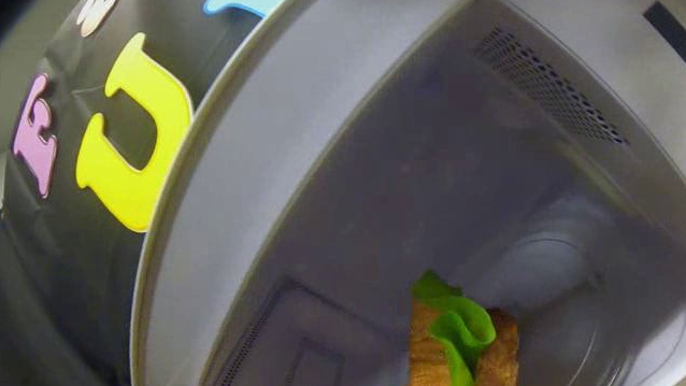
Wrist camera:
dist the point at (x=660, y=14) to the point at (x=429, y=289) (cm): 12
sandwich visible: True
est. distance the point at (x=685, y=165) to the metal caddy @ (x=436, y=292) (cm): Not in the image
estimated 3D distance, the point at (x=203, y=111) to the point at (x=447, y=322) (cm): 10
